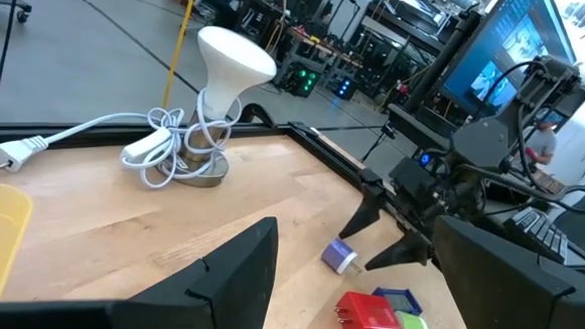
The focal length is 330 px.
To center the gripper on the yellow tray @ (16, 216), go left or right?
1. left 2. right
1

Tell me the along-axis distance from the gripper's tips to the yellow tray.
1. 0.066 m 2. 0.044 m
1

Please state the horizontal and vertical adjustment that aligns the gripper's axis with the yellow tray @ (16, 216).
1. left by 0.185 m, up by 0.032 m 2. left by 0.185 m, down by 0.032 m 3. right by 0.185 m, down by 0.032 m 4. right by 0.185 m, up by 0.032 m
2

